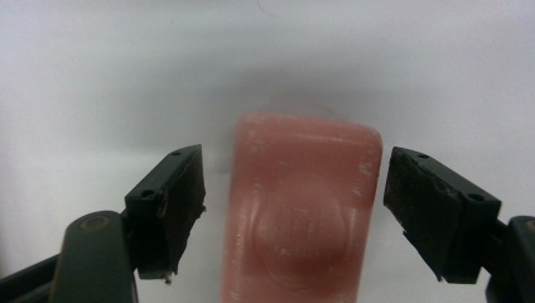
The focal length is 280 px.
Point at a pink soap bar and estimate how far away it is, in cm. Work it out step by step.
Position in the image: (307, 159)
Endpoints: (229, 206), (369, 221)
Size in the image = sqrt((369 - 229)**2 + (221 - 206)**2) = 141 px
Physical size ~ 5.0 cm
Depth = focal length * physical size / size in the image = 280 * 5.0 / 141 = 9.9 cm
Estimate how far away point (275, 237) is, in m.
0.095
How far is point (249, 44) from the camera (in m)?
0.114
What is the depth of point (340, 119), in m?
0.121
